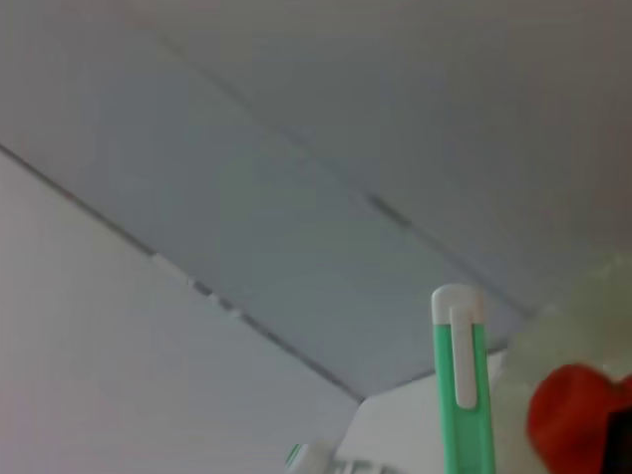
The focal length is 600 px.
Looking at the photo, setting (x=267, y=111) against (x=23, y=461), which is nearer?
(x=267, y=111)

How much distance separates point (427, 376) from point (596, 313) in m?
0.33

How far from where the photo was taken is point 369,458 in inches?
29.72

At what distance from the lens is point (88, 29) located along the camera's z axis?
22.75 inches

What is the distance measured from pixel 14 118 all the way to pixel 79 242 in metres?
0.18

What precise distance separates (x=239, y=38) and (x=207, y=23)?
3.0cm

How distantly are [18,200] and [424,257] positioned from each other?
22.79 inches

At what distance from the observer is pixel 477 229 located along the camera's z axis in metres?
0.52

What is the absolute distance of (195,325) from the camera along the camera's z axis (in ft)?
2.85

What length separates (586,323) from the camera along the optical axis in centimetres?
45.6

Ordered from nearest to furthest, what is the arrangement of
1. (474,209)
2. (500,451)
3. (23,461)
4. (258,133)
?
(500,451) < (474,209) < (258,133) < (23,461)

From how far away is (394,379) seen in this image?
0.81 meters

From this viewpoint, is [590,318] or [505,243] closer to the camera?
[590,318]

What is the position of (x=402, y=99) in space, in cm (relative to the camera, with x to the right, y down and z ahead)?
(6.5, -10.3, 45.2)

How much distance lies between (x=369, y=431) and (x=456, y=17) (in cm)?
58.7

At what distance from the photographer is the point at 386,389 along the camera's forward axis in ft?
2.79

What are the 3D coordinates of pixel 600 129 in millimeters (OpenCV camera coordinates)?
(184, -69, 392)

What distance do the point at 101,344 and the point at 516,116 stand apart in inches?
24.79

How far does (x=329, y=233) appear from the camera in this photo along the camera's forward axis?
2.074 feet

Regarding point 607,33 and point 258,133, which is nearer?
point 607,33

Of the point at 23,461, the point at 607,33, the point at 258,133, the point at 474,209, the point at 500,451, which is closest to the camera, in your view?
the point at 607,33

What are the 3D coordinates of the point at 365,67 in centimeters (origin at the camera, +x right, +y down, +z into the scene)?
(3.7, -12.6, 44.8)

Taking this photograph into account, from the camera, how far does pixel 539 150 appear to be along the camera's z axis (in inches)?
16.79
